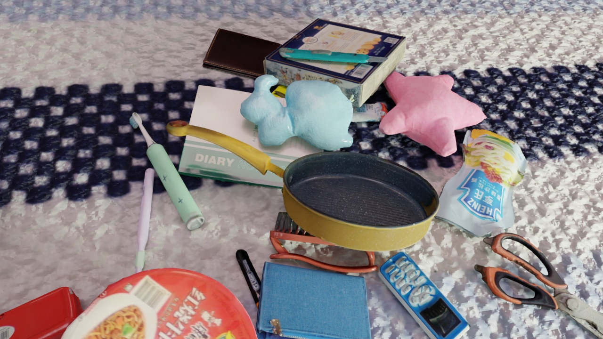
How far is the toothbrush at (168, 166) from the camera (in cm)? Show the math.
Opposite edges: (132, 113), (198, 228)
Actual size across the line of sight ≈ 19.0 cm
Apparent size = √((198 − 132)² + (228 − 113)²) = 133 px
Focal length ≈ 430 px
Distance = focal length × actual size ÷ apparent size = 430 × 19.0 ÷ 133 = 61.4 cm
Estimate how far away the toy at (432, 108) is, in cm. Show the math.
Opposite edges: (384, 117), (486, 117)
Actual size across the line of sight ≈ 16.6 cm
Apparent size = 486 − 384 = 102 px
Distance = focal length × actual size ÷ apparent size = 430 × 16.6 ÷ 102 = 70.0 cm
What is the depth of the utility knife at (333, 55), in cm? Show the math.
Opposite edges: (278, 52), (387, 59)
Actual size across the line of sight ≈ 17.3 cm
Apparent size = √((387 − 278)² + (59 − 52)²) = 109 px
Distance = focal length × actual size ÷ apparent size = 430 × 17.3 ÷ 109 = 68.2 cm
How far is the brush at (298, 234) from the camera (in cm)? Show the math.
Opposite edges: (269, 234), (374, 255)
Actual size across the line of sight ≈ 14.0 cm
Apparent size = √((374 − 269)² + (255 − 234)²) = 107 px
Distance = focal length × actual size ÷ apparent size = 430 × 14.0 ÷ 107 = 56.3 cm
